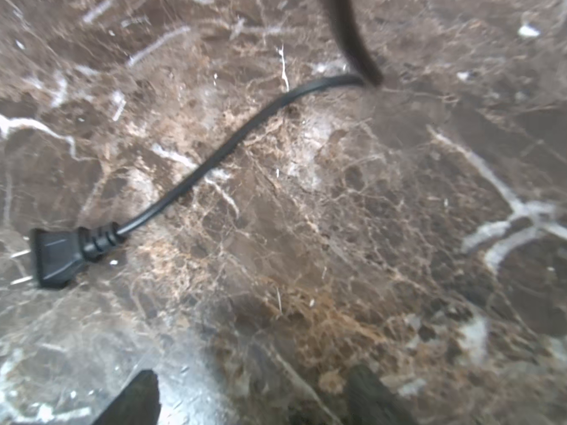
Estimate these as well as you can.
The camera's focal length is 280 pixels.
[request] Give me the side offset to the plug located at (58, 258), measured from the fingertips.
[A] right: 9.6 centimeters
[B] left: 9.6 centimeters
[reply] [B]
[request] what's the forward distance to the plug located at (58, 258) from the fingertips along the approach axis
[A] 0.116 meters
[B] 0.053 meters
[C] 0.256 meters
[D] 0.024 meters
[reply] [B]
